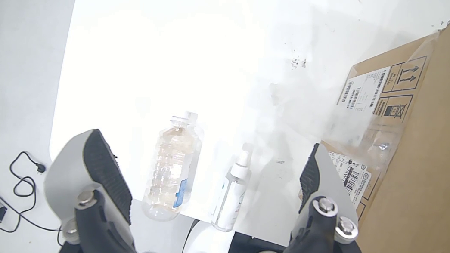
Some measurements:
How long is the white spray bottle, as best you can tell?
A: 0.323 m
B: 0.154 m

B

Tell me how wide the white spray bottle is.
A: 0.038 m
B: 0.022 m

A

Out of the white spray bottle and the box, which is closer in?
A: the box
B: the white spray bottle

A

